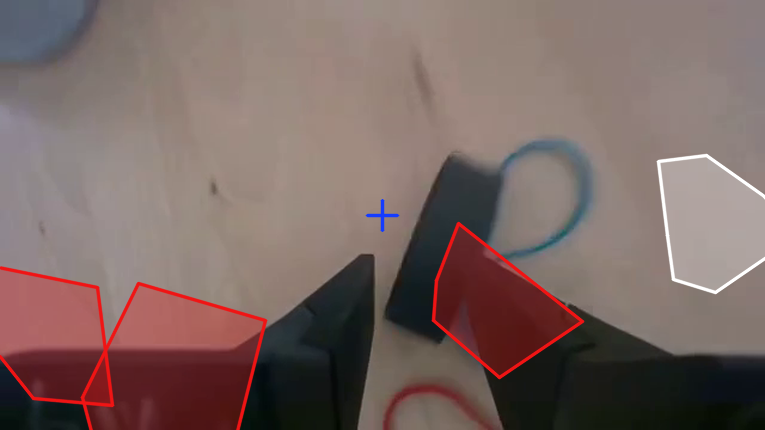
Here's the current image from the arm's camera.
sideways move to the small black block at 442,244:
right by 0.8cm
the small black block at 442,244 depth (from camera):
11.8cm
